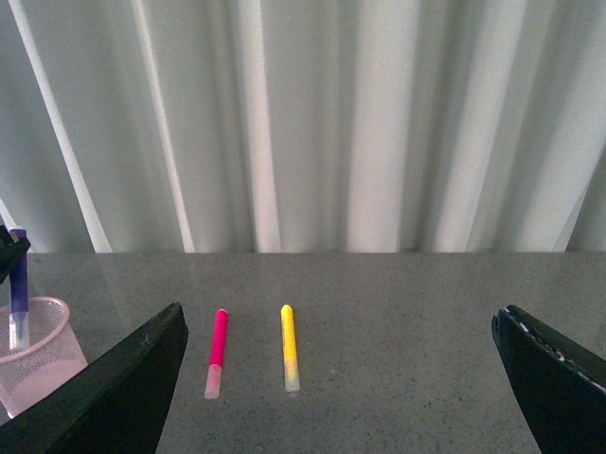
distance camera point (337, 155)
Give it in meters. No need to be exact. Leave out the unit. 0.63
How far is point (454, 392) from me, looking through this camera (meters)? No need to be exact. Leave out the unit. 0.41
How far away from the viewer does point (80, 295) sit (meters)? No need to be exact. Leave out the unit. 0.57
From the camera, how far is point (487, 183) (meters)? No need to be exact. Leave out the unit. 0.60
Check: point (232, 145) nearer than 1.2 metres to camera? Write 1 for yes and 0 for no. 1
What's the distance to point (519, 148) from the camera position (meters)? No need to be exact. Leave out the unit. 0.61
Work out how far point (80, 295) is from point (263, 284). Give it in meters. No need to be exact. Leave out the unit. 0.28
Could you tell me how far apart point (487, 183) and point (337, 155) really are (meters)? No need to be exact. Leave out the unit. 0.24
